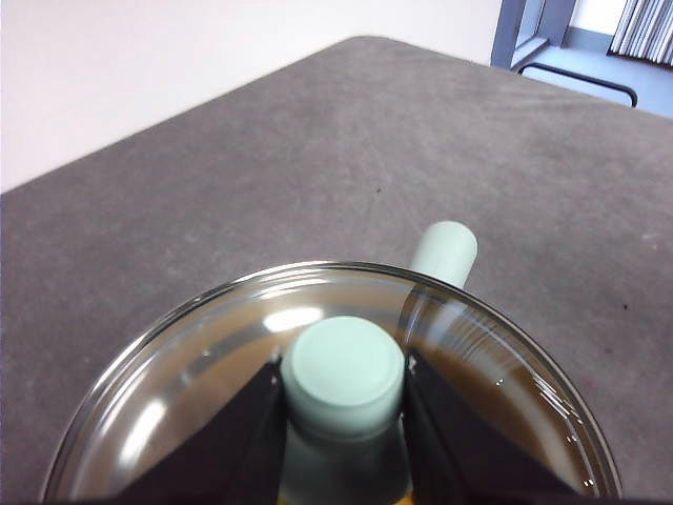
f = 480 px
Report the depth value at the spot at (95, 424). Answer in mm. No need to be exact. Close to 147 millimetres.
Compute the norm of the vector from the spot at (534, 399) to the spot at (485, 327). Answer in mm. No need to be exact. Approximately 29 millimetres.
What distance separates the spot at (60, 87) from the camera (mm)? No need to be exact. 476 millimetres from the camera.
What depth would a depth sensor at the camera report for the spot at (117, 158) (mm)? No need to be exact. Around 521 millimetres.
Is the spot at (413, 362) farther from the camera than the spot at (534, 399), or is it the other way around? The spot at (534, 399), I'd say.
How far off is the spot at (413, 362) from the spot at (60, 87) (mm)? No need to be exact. It comes to 508 millimetres.
